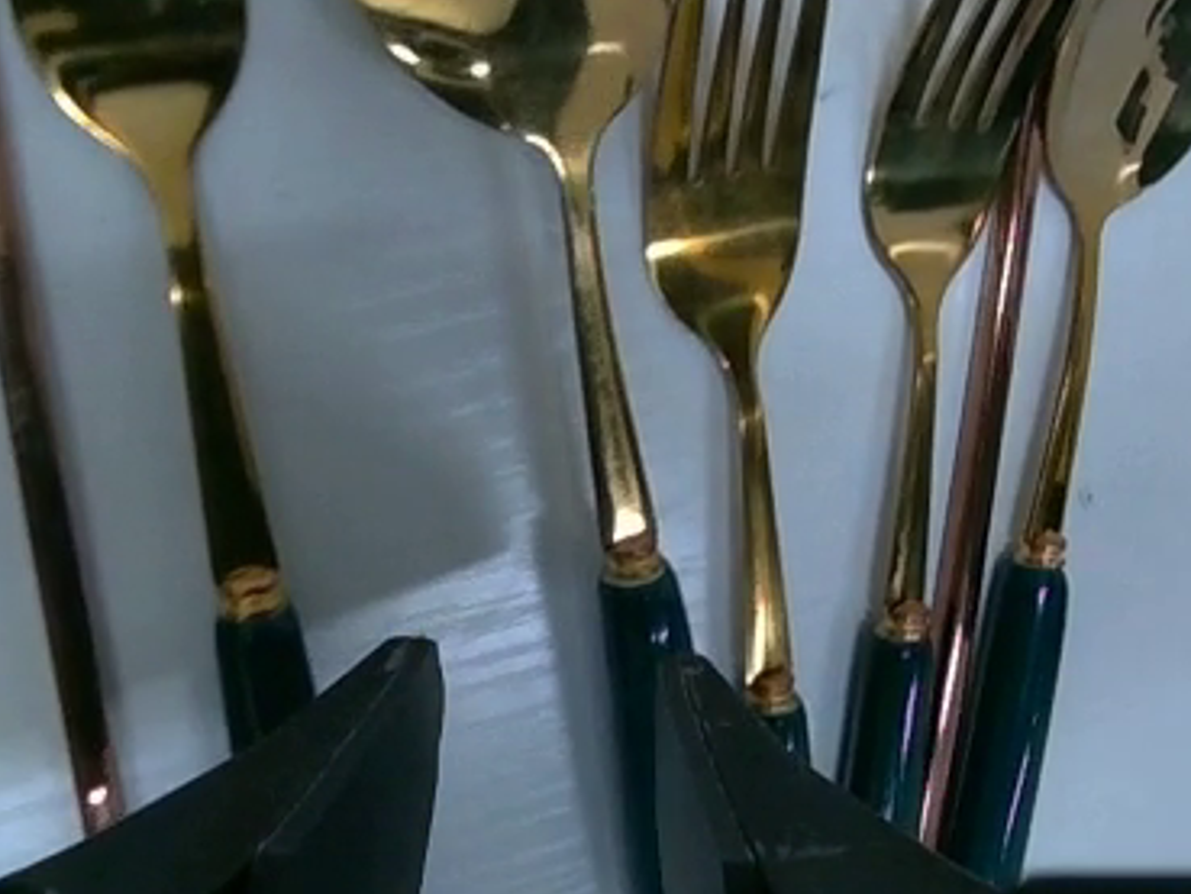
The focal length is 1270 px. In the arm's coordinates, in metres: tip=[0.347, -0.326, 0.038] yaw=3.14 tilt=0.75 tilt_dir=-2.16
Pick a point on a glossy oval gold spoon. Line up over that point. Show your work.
Glossy oval gold spoon: at (1173, 4)
Spot straight below the gripper: (464, 613)
Offset right in the image ~ 0.099 m
Offset up in the image ~ 0.080 m
Image right, in the arm's axes = (cos(yaw), sin(yaw)) = (cos(3.14), sin(3.14)) = (-1.000, 0.002)
Image up, in the arm's axes = (-sin(yaw), cos(yaw)) = (-0.002, -1.000)
Move = offset right * image right + offset up * image up = 0.099 * (-1.000, 0.002) + 0.080 * (-0.002, -1.000) = (-0.099, -0.080) m
Goal = tip + move = (0.347, -0.326) + (-0.099, -0.080) = (0.248, -0.406) m
Distance to move = sqrt((-0.099)**2 + (-0.080)**2) = 0.127 m
Lined up before the move (within 0.02 m)? 0.127 >= 0.02, so no
